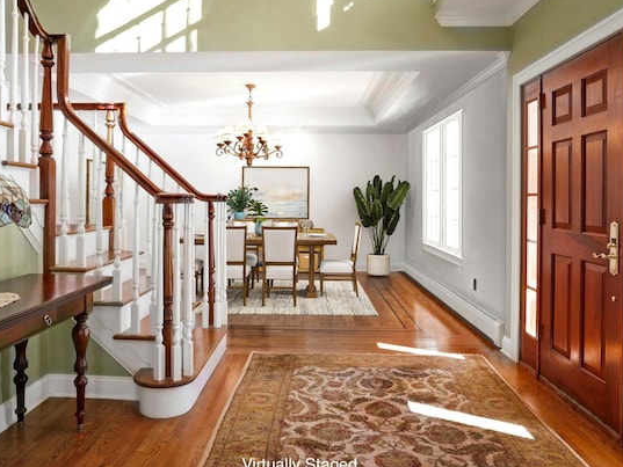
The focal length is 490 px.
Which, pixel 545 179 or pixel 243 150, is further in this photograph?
pixel 243 150

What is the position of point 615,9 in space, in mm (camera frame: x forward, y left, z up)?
(2410, -1507, 1112)

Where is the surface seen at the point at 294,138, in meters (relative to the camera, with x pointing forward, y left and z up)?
(8.32, 0.30, 1.64)

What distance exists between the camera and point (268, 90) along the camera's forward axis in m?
6.63

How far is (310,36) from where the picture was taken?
12.2ft

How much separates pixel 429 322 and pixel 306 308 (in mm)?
1340

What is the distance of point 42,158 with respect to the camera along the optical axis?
9.17 feet

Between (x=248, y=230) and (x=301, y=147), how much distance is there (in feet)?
6.47

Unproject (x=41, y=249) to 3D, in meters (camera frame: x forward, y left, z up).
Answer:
(2.78, 1.57, -0.09)

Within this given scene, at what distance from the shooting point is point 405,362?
12.0 ft

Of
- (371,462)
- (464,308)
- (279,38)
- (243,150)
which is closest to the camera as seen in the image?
(371,462)

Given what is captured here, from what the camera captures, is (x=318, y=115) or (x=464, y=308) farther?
(x=318, y=115)

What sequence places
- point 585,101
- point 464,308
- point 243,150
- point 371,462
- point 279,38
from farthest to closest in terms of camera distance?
point 243,150
point 464,308
point 279,38
point 585,101
point 371,462

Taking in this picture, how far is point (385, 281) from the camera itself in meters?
7.37

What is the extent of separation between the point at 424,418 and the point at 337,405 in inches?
19.5

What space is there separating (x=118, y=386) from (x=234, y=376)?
770 millimetres

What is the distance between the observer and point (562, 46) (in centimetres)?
292

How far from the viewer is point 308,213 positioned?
8.42 metres

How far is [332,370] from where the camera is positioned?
3462 mm

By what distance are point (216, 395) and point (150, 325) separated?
60cm

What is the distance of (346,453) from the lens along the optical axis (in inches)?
91.5

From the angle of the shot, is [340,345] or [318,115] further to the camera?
[318,115]

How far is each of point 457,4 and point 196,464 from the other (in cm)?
333
